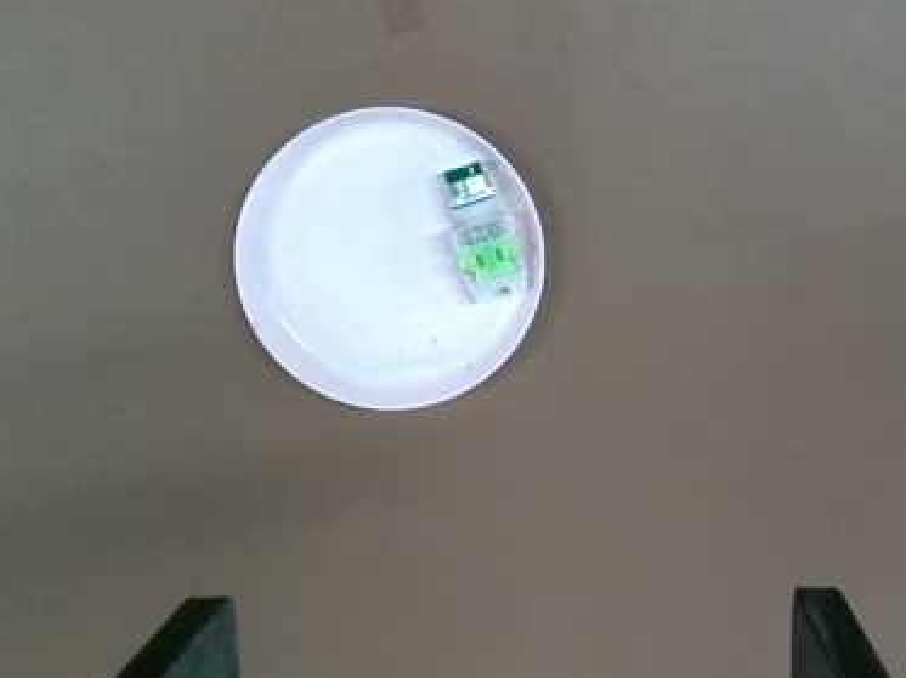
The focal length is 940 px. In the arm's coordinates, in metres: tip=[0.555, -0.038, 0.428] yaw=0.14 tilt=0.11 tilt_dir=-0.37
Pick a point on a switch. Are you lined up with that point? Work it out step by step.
Switch: pixel (482, 236)
Spot straight below the gripper: (497, 265)
Offset right in the picture: about -0.009 m
Offset up in the picture: about 0.017 m
Picture right, in the arm's axes = (cos(yaw), sin(yaw)) = (cos(0.14), sin(0.14)) = (0.990, 0.140)
Picture up, in the arm's axes = (-sin(yaw), cos(yaw)) = (-0.140, 0.990)
Move = offset right * picture right + offset up * picture up = -0.009 * (0.990, 0.140) + 0.017 * (-0.140, 0.990) = (-0.011, 0.016) m
Target = tip + move = (0.555, -0.038) + (-0.011, 0.016) = (0.544, -0.022) m
Distance to move = sqrt((-0.011)^2 + 0.016^2) = 0.019 m
Lined up (within 0.02 m)? 0.019 < 0.02, so yes
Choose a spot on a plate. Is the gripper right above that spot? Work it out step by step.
Plate: pixel (343, 283)
Spot straight below the gripper: (497, 265)
Offset right in the picture: about -0.094 m
Offset up in the picture: about -0.011 m
Picture right, in the arm's axes = (cos(yaw), sin(yaw)) = (cos(0.14), sin(0.14)) = (0.990, 0.140)
Picture up, in the arm's axes = (-sin(yaw), cos(yaw)) = (-0.140, 0.990)
Move = offset right * picture right + offset up * picture up = -0.094 * (0.990, 0.140) + (-0.011) * (-0.140, 0.990) = (-0.092, -0.024) m
Target = tip + move = (0.555, -0.038) + (-0.092, -0.024) = (0.463, -0.062) m
Distance to move = sqrt((-0.092)^2 + (-0.024)^2) = 0.095 m
Lined up (within 0.02 m)? 0.095 >= 0.02, so no
